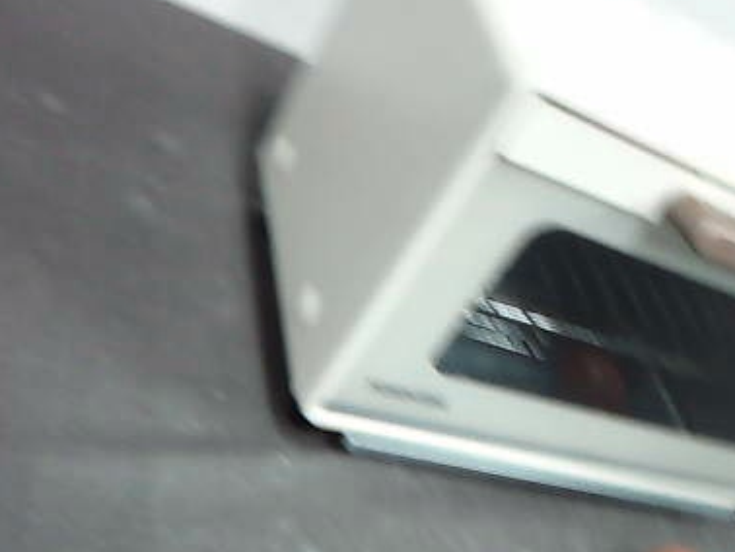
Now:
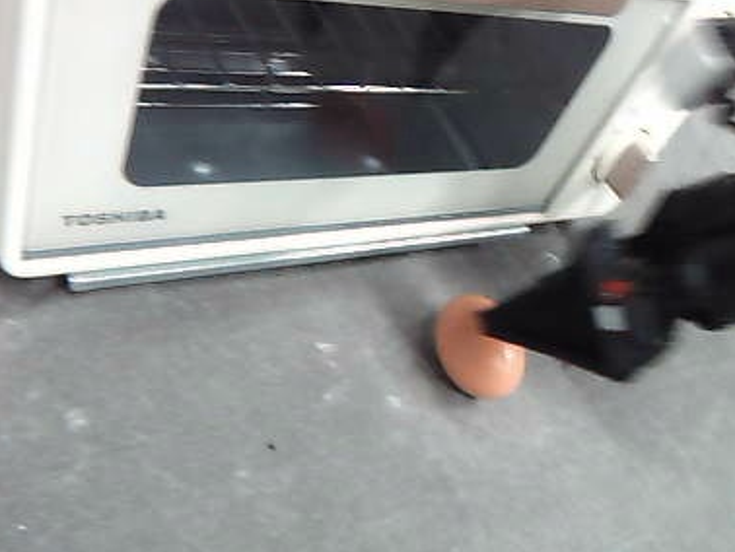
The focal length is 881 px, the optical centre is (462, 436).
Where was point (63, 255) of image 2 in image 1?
[355, 415]
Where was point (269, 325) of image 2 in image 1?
[488, 528]
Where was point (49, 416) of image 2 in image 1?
[291, 550]
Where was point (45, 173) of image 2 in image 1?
[373, 340]
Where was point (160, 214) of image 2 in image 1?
[442, 403]
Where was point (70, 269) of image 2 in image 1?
[357, 428]
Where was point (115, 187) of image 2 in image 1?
[420, 370]
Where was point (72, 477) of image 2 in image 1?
out of view
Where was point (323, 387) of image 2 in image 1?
out of view
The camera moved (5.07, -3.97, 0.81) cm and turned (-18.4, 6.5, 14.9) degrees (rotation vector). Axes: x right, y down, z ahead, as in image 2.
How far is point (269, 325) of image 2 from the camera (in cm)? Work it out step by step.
Match in image 1: (488, 528)
Lens distortion: small
Corrected for the turn = (488, 528) rotated by (18.4, -6.5, -14.9) degrees = (374, 248)
Disparity in x = 374 − 269 = 105 px
Pixels from centre = 374 − 462 = -88 px
Depth = (focal length × move right − pixels from centre × move ahead) ÷ disparity = (881 × 5.07 − (-88) × 0.81) ÷ 105 = (4466.67 − (-71.28)) ÷ 105 = 4537.95 ÷ 105 = 43.2 cm
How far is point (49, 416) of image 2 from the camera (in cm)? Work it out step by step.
Match in image 1: (291, 550)
Lens distortion: small
Corrected for the turn = (291, 550) rotated by (18.4, -6.5, -14.9) degrees = (183, 322)
Disparity in x = 183 − 49 = 134 px
Pixels from centre = 183 − 462 = -279 px
Depth = (focal length × move right − pixels from centre × move ahead) ÷ disparity = (881 × 5.07 − (-279) × 0.81) ÷ 134 = (4466.67 − (-225.99)) ÷ 134 = 4692.66 ÷ 134 = 35.0 cm
